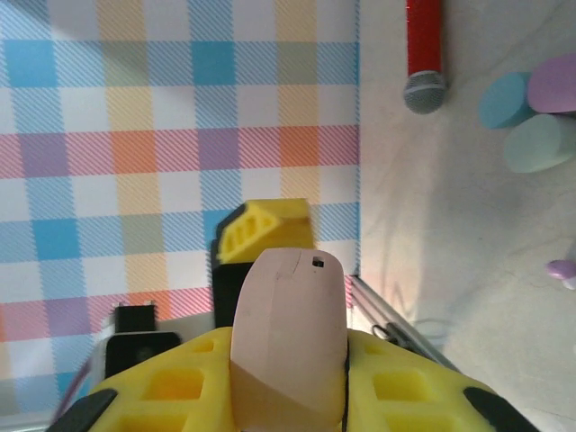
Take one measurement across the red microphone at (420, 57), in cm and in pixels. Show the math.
Actual span ≈ 3.8 cm
Edge pixels: (408, 57), (441, 57)
Apparent span = 441 - 408 = 33 px
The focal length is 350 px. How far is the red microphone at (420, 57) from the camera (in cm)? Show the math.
Depth = focal length · actual span / apparent span = 350 · 3.8 / 33 = 40.3 cm
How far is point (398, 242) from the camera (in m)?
0.591
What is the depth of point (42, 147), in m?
0.707
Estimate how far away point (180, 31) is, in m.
0.708
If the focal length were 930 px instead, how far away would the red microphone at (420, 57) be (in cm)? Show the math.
Depth = focal length · actual span / apparent span = 930 · 3.8 / 33 = 107.1 cm
